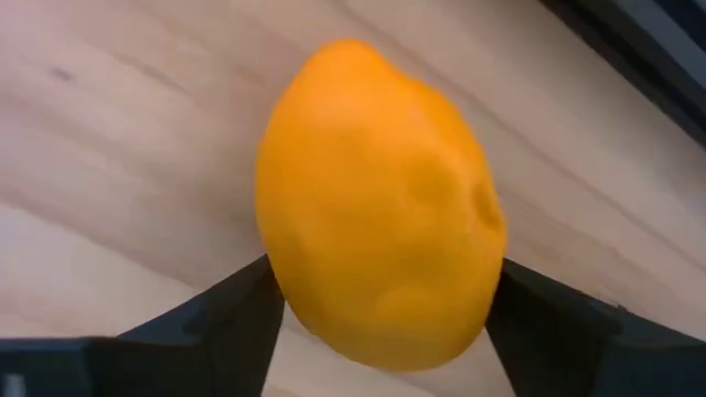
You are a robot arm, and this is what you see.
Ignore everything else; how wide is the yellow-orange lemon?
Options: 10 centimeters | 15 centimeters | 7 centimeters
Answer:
7 centimeters
